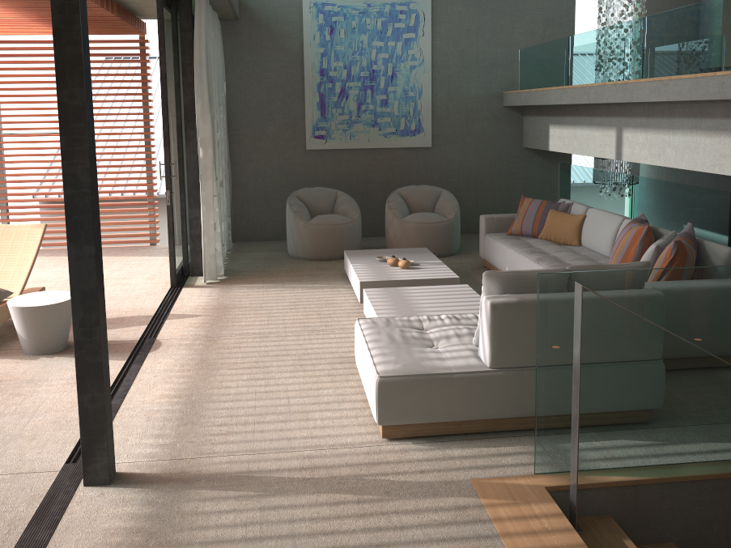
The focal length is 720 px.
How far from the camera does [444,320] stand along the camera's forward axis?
182 inches

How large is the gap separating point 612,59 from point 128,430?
221 inches

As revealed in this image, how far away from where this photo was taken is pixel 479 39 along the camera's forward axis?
9.50 metres

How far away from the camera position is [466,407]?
385 centimetres

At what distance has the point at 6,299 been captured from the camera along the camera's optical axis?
5834 millimetres

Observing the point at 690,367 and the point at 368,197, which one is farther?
the point at 368,197

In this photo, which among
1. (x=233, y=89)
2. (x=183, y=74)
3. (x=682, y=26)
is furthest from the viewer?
(x=233, y=89)

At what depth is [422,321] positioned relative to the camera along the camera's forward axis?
4601mm

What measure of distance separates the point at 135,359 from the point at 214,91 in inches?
136

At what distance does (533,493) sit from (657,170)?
291 inches

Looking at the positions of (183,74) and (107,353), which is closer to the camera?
(107,353)

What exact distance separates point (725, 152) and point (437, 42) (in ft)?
16.0

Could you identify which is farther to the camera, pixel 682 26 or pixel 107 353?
pixel 682 26

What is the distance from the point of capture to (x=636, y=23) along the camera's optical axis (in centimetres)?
645

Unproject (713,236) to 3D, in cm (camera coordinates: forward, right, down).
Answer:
(656, 317, -34)

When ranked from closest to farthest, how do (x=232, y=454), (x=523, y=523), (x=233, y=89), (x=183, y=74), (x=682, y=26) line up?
(x=523, y=523)
(x=232, y=454)
(x=682, y=26)
(x=183, y=74)
(x=233, y=89)

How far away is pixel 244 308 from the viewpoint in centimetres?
643

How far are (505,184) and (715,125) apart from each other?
4.50 metres

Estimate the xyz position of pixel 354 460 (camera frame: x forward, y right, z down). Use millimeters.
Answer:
(3688, -58, 926)

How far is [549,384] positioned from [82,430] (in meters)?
2.19

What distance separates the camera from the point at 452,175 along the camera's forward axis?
32.4 ft

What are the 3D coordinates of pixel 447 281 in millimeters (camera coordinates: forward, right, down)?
(6420, 727, 61)

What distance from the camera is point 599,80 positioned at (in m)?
7.27
